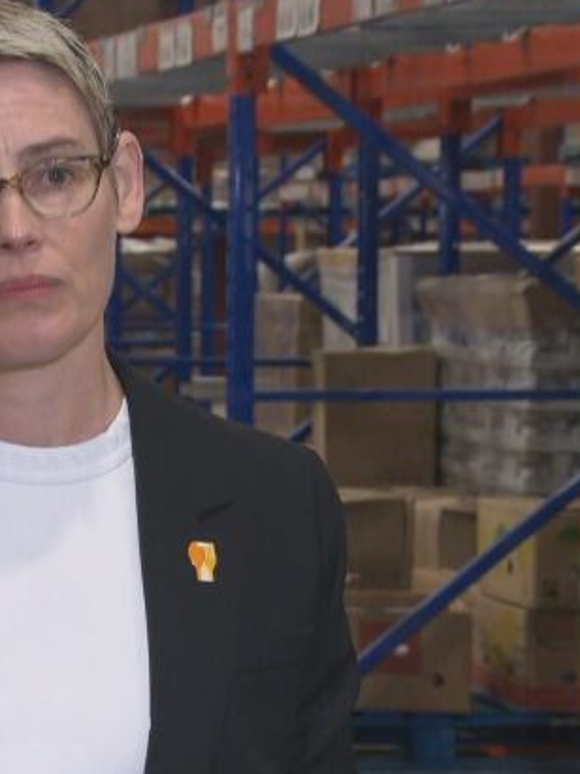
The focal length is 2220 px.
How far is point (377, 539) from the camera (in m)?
6.293
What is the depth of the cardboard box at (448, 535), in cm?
628.9
